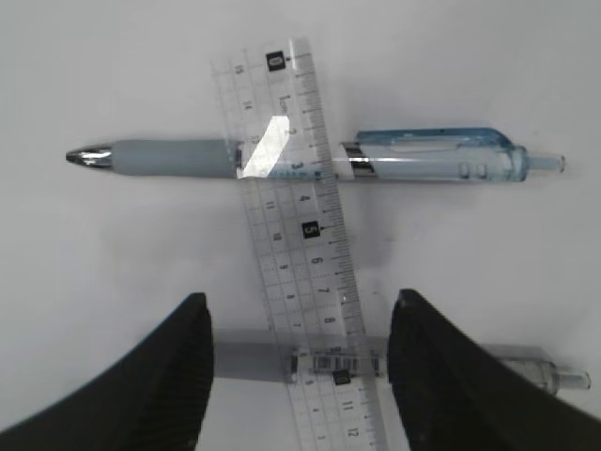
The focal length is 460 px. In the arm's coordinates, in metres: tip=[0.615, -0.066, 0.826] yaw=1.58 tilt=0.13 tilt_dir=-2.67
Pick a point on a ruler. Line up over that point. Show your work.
Ruler: pixel (305, 243)
Spot straight below the gripper: (301, 259)
Error right in the picture ≈ 0.001 m
Error up in the picture ≈ 0.005 m
Picture right, in the arm's axes = (cos(yaw), sin(yaw)) = (cos(1.58), sin(1.58)) = (-0.009, 1.000)
Picture up, in the arm's axes = (-sin(yaw), cos(yaw)) = (-1.000, -0.009)
Move = error right · picture right + error up · picture up = 0.001 · (-0.009, 1.000) + 0.005 · (-1.000, -0.009) = (-0.005, 0.001) m
Target = tip + move = (0.615, -0.066) + (-0.005, 0.001) = (0.610, -0.065) m
Distance to move = √((-0.005)² + 0.001²) = 0.005 m
Lined up already (within 0.02 m)? 0.005 < 0.02, so yes
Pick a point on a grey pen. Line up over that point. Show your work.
Grey pen: pixel (271, 362)
Spot straight below the gripper: (301, 259)
Error right in the picture ≈ -0.009 m
Error up in the picture ≈ -0.034 m
Picture right, in the arm's axes = (cos(yaw), sin(yaw)) = (cos(1.58), sin(1.58)) = (-0.009, 1.000)
Picture up, in the arm's axes = (-sin(yaw), cos(yaw)) = (-1.000, -0.009)
Move = error right · picture right + error up · picture up = -0.009 · (-0.009, 1.000) + (-0.034) · (-1.000, -0.009) = (0.034, -0.009) m
Target = tip + move = (0.615, -0.066) + (0.034, -0.009) = (0.649, -0.075) m
Distance to move = √(0.034² + (-0.009)²) = 0.035 m
Lined up already (within 0.02 m)? 0.035 ≥ 0.02, so no
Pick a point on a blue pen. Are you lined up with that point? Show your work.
Blue pen: pixel (202, 159)
Spot straight below the gripper: (301, 259)
Error right in the picture ≈ -0.031 m
Error up in the picture ≈ 0.032 m
Picture right, in the arm's axes = (cos(yaw), sin(yaw)) = (cos(1.58), sin(1.58)) = (-0.009, 1.000)
Picture up, in the arm's axes = (-sin(yaw), cos(yaw)) = (-1.000, -0.009)
Move = error right · picture right + error up · picture up = -0.031 · (-0.009, 1.000) + 0.032 · (-1.000, -0.009) = (-0.032, -0.031) m
Target = tip + move = (0.615, -0.066) + (-0.032, -0.031) = (0.583, -0.097) m
Distance to move = √((-0.032)² + (-0.031)²) = 0.045 m
Lined up (within 0.02 m)? 0.045 ≥ 0.02, so no
